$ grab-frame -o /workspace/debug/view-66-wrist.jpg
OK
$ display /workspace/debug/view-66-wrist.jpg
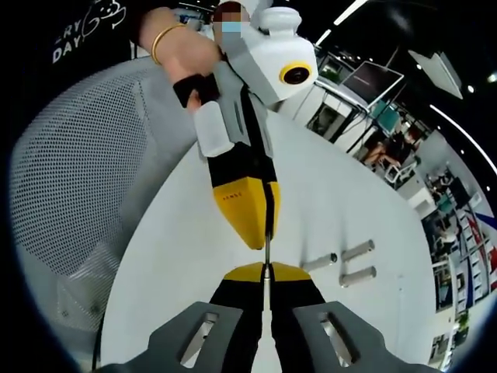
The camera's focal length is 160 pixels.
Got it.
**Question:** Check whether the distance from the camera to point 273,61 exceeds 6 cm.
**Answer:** Yes

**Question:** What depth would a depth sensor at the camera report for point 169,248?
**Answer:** Around 16.4 cm

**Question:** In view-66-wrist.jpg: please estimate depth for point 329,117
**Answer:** Around 207.8 cm

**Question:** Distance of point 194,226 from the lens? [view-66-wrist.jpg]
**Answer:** Around 19.5 cm

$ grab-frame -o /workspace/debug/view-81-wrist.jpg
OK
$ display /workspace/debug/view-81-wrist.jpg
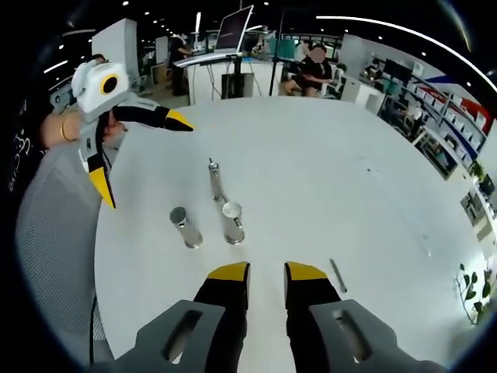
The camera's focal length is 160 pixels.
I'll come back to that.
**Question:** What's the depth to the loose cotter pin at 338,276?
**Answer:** Around 17.9 cm

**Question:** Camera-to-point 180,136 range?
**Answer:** Around 35.8 cm

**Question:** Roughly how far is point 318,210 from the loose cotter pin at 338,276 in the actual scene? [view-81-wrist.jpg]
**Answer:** Around 10.7 cm

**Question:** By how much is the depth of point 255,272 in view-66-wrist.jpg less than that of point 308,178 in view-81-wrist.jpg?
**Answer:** 19.8 cm

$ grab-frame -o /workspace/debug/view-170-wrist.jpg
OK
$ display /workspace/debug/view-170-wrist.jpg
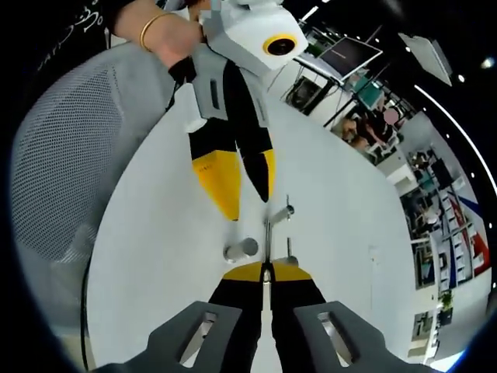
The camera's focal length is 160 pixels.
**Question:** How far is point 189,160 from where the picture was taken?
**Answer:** Around 25.0 cm

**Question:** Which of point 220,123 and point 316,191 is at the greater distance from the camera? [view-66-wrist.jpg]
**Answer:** Point 316,191

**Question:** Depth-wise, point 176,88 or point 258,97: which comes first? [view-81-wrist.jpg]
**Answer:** Point 258,97

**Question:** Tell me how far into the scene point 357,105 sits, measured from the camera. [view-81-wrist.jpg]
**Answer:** Around 75.3 cm

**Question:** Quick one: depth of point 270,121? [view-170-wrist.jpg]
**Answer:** Around 40.9 cm

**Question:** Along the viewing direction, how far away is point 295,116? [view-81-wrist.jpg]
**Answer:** Around 47.5 cm

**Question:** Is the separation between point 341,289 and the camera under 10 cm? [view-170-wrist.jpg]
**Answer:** No

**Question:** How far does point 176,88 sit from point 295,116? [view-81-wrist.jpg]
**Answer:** Around 341.9 cm

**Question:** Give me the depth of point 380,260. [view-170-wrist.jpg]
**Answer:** Around 36.9 cm

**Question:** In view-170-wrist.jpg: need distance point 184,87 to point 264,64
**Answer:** Around 8.4 cm

